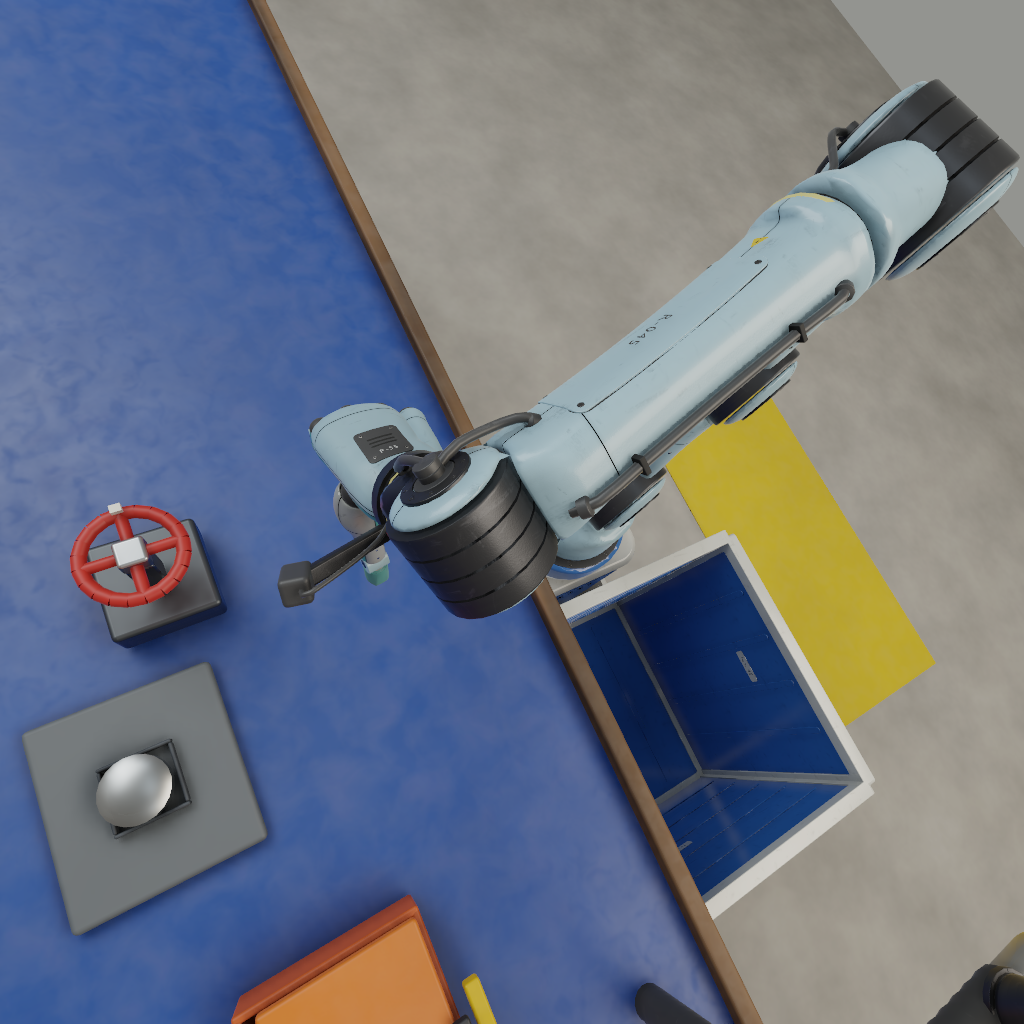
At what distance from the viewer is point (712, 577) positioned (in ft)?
3.826

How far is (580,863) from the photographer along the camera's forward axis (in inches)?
28.54

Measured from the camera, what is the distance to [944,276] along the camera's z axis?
2.760 meters

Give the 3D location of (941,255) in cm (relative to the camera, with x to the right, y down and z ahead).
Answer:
(196.9, -117.6, 281.3)

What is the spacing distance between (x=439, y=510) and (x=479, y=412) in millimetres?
1574

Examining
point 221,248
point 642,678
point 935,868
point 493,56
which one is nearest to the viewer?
point 221,248

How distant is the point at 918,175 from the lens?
1.324 feet

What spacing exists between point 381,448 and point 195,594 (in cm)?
36.6

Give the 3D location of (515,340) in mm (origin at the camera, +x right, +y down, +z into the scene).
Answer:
(11, -554, 1982)

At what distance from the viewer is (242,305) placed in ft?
2.847

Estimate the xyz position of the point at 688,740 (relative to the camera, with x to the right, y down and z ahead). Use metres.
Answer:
(0.413, 0.535, 1.437)

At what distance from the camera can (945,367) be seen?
99.53 inches

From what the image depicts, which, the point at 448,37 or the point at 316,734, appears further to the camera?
the point at 448,37

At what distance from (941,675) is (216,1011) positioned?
2.150 meters

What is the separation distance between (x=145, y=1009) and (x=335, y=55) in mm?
2703

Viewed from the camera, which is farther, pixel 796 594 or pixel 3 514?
pixel 796 594

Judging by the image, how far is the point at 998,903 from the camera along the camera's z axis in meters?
1.730

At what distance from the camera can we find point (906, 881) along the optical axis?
66.12 inches

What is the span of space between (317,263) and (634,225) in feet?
5.729

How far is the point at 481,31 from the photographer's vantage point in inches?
98.37

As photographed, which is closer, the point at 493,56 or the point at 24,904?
the point at 24,904

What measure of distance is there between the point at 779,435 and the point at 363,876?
6.402ft

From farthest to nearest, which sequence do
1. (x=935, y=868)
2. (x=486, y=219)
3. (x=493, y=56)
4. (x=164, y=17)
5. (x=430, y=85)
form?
(x=493, y=56)
(x=430, y=85)
(x=486, y=219)
(x=935, y=868)
(x=164, y=17)
